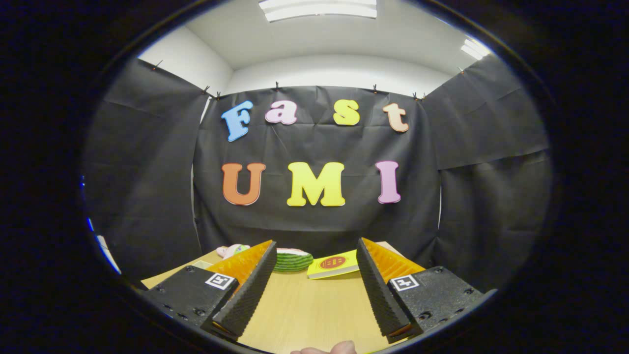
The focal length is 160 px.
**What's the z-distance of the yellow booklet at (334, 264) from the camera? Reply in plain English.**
I'd estimate 62.6 cm.

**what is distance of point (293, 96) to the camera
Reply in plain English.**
It's 100.9 cm away.

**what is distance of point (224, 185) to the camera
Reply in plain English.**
Estimated at 92.5 cm.

